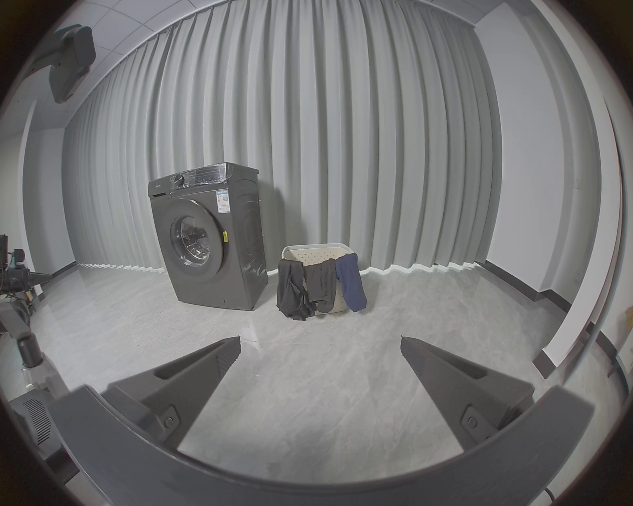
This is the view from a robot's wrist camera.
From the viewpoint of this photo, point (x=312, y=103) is 100.5 centimetres away.
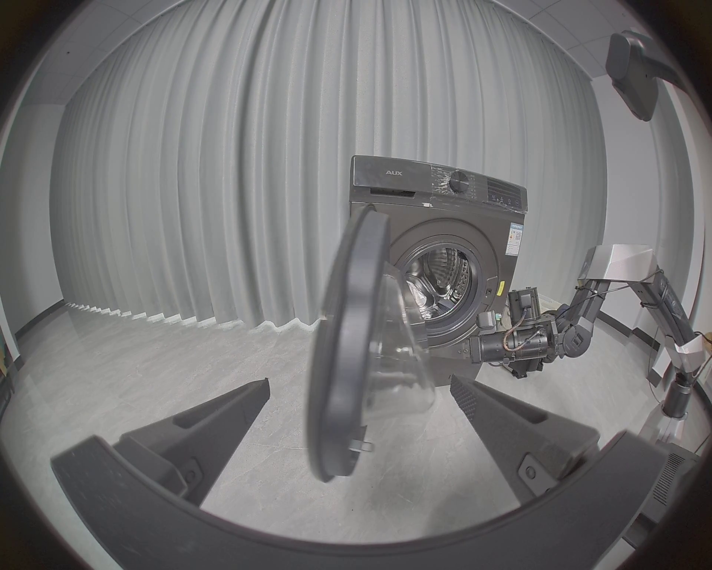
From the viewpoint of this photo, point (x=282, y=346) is 102.3 centimetres away.
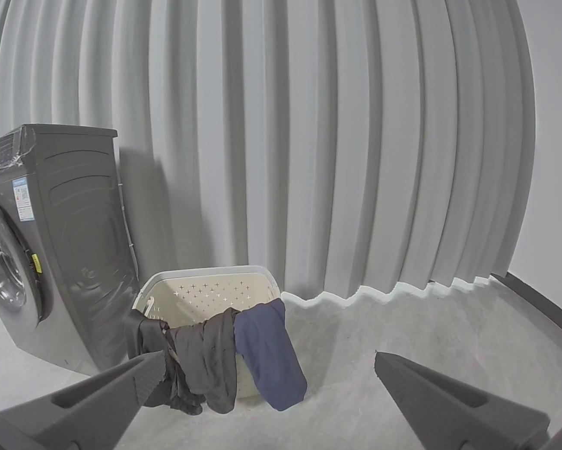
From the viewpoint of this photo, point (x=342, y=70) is 85.4 centimetres away.
